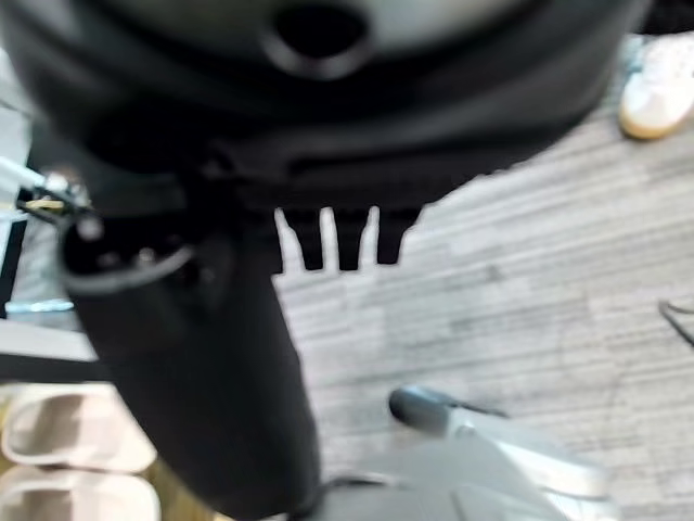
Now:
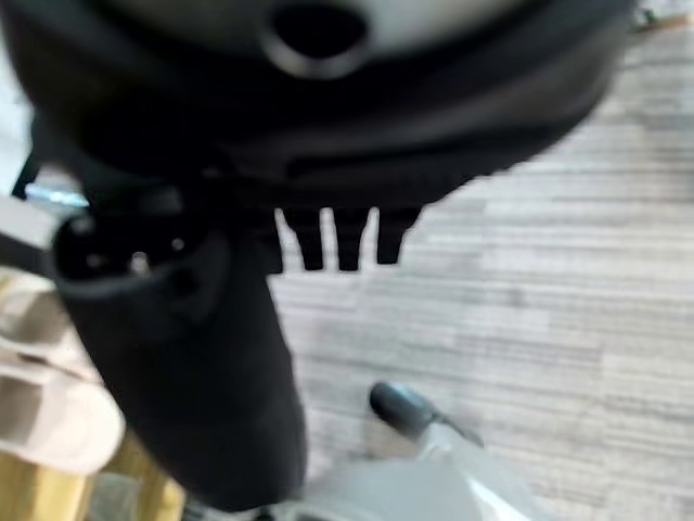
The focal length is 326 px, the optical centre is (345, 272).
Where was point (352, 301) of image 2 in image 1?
[347, 322]
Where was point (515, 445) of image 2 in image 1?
[538, 411]
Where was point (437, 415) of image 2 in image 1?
[456, 403]
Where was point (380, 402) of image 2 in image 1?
[400, 408]
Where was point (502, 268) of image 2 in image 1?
[474, 250]
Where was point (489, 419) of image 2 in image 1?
[507, 393]
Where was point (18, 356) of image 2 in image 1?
[39, 468]
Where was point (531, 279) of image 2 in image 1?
[503, 252]
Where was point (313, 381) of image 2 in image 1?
[331, 409]
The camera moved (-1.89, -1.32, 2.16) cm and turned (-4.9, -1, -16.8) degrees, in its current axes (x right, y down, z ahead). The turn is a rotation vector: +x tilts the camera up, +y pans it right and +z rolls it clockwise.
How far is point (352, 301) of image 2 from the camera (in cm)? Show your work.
In image 1: (347, 322)
Lens distortion: small
Without the rotation = (347, 322) rotated by (4.9, 1, 16.8) degrees = (342, 293)
Parallax in x = 342 - 352 = -10 px
Pixels from centre = 342 - 345 = -3 px
Depth = (focal length * move right - pixels from centre * move ahead) / parallax = (326 * (-1.89) - (-3) * 2.16) / (-10) = (-616.14 - (-6.48)) / (-10) = -609.66 / (-10) = 61.0 cm
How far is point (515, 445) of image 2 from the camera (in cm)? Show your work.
In image 1: (538, 411)
Lens distortion: small
Without the rotation = (538, 411) rotated by (4.9, 1, 16.8) degrees = (495, 429)
Parallax in x = 495 - 515 = -20 px
Pixels from centre = 495 - 345 = 150 px
Depth = (focal length * move right - pixels from centre * move ahead) / parallax = (326 * (-1.89) - 150 * 2.16) / (-20) = (-616.14 - 324) / (-20) = -940.14 / (-20) = 47.0 cm
